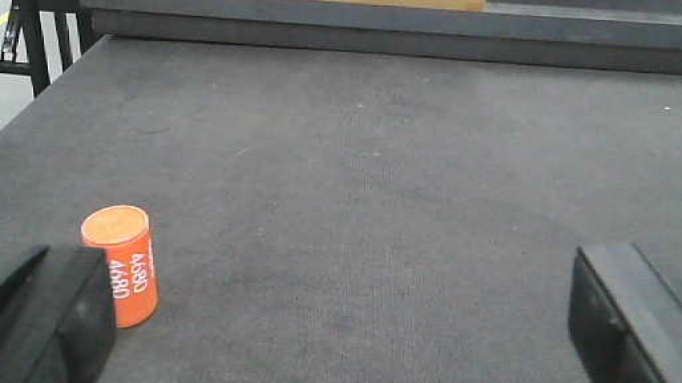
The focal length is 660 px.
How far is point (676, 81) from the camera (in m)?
0.891
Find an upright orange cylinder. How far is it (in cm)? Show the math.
Position in the image: (120, 263)
Edges: (106, 207), (151, 314)
Size in the image = √((151 - 106)² + (314 - 207)²) = 116 px
Physical size ≈ 8.4 cm
Depth = focal length · physical size / size in the image = 660 · 8.4 / 116 = 47.8 cm
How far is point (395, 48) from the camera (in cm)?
94.2
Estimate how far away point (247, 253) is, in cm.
54.9
